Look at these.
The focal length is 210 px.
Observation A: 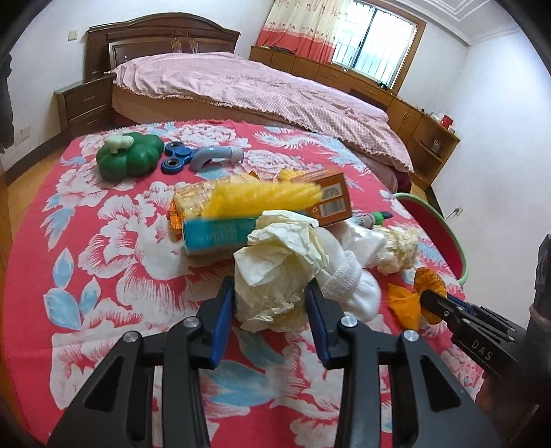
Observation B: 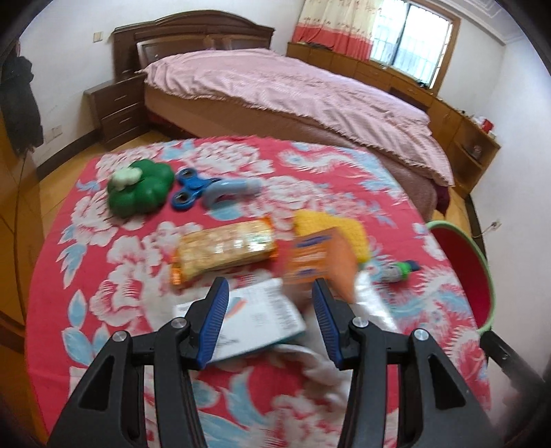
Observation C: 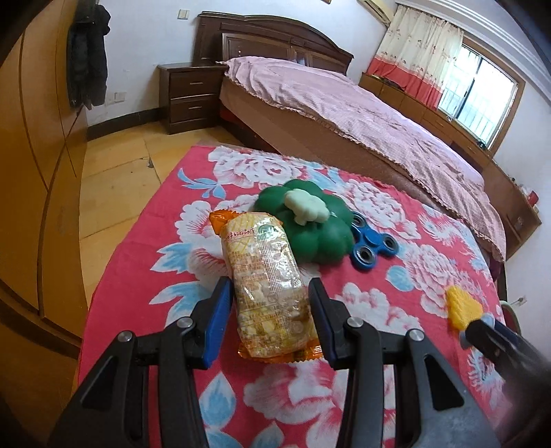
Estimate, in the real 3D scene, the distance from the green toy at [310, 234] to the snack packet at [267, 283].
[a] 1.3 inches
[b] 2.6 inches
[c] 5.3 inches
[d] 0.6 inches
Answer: b
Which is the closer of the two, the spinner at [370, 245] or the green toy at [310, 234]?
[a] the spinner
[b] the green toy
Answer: b
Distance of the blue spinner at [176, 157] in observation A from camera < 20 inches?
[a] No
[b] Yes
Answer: b
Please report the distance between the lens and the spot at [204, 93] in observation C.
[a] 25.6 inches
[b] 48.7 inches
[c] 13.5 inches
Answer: b
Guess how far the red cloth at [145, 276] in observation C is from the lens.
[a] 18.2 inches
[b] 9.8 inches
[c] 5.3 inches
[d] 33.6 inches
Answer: c
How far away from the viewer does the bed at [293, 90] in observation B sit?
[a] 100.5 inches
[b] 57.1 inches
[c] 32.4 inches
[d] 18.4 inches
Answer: c
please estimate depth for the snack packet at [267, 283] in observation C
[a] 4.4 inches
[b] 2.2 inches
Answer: a
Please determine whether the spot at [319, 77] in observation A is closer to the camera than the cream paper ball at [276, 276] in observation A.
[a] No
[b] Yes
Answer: a
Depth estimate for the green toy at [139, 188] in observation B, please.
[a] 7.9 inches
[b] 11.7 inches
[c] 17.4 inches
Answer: a
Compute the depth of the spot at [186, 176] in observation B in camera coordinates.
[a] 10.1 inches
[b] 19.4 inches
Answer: a
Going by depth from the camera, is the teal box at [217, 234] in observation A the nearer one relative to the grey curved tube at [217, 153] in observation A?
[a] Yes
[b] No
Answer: a
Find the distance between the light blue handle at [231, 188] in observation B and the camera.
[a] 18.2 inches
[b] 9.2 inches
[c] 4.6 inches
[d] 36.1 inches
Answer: b
